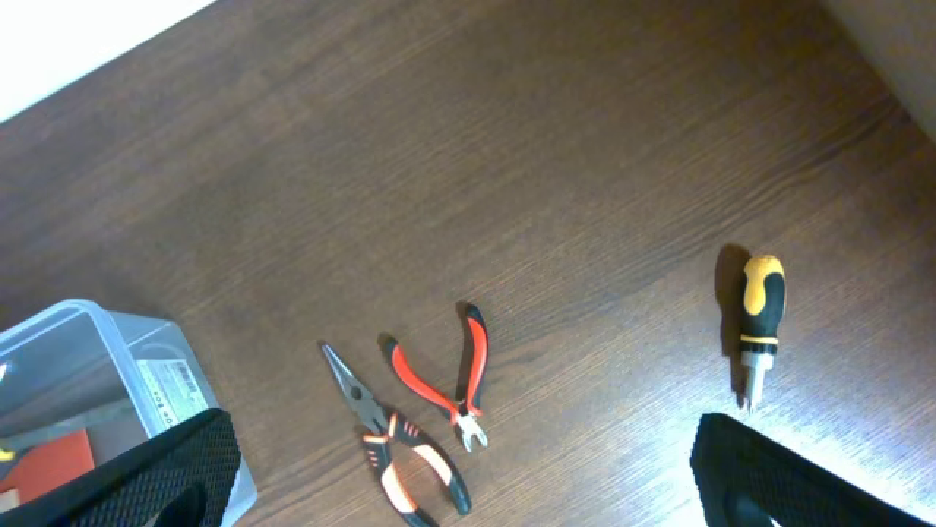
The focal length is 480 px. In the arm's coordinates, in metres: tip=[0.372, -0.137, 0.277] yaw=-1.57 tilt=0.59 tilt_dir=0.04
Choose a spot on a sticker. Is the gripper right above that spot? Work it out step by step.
Sticker: at (177, 395)
Where the gripper would land: (474, 365)
Gap right in the image ≈ -0.201 m
Gap up in the image ≈ -0.020 m
Image right, in the arm's axes = (cos(yaw), sin(yaw)) = (cos(-1.57), sin(-1.57)) = (0.001, -1.000)
Image up, in the arm's axes = (-sin(yaw), cos(yaw)) = (1.000, 0.001)
Move = gap right · image right + gap up · image up = -0.201 · (0.001, -1.000) + (-0.020) · (1.000, 0.001) = (-0.020, 0.201) m
Goal = tip + move = (0.372, -0.137) + (-0.020, 0.201) = (0.352, 0.064) m
Length of the move = √((-0.020)² + 0.201²) = 0.202 m
Lined up (within 0.02 m)? 0.202 ≥ 0.02, so no
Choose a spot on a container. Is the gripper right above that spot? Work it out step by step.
Container: at (89, 357)
Where the gripper would land: (474, 365)
Gap right in the image ≈ -0.308 m
Gap up in the image ≈ 0.003 m
Image right, in the arm's axes = (cos(yaw), sin(yaw)) = (cos(-1.57), sin(-1.57)) = (0.001, -1.000)
Image up, in the arm's axes = (-sin(yaw), cos(yaw)) = (1.000, 0.001)
Move = gap right · image right + gap up · image up = -0.308 · (0.001, -1.000) + 0.003 · (1.000, 0.001) = (0.003, 0.308) m
Goal = tip + move = (0.372, -0.137) + (0.003, 0.308) = (0.375, 0.171) m
Length of the move = √(0.003² + 0.308²) = 0.308 m
Lined up (within 0.02 m)? 0.308 ≥ 0.02, so no
